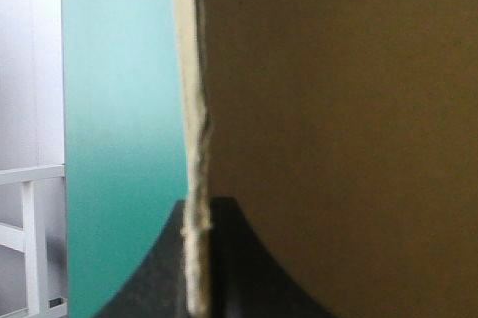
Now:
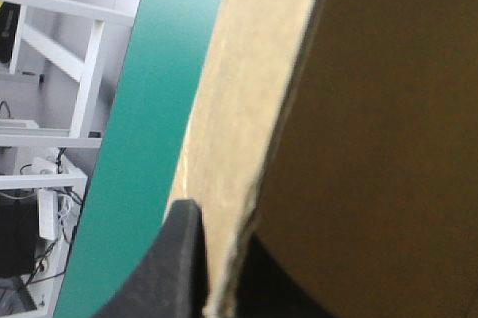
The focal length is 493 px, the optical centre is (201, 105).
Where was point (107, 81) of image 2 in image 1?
[53, 241]
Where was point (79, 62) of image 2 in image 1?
[18, 231]
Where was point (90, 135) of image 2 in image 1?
[51, 304]
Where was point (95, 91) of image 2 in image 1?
[43, 256]
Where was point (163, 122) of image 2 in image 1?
[124, 257]
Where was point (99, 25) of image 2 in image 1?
[28, 186]
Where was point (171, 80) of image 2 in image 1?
[119, 213]
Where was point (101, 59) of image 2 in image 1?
[40, 220]
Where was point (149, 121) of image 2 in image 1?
[110, 261]
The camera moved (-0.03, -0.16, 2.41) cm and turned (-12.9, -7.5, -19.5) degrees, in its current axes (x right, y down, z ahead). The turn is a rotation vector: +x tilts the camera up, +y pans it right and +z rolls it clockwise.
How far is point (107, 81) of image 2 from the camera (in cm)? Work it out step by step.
Same point in image 1: (53, 241)
Lens distortion: small
With the camera's turn undone = (53, 241) rotated by (12.9, 7.5, 19.5) degrees = (107, 83)
Parallax in y = 83 - 81 = 2 px, too small to triangulate
Depth ≈ 254.9 cm
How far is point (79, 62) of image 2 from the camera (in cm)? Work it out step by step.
Same point in image 1: (18, 231)
Lens distortion: small
With the camera's turn undone = (18, 231) rotated by (12.9, 7.5, 19.5) degrees = (79, 63)
Parallax in y = 63 - 62 = 1 px, too small to triangulate
Depth ≈ 258.4 cm
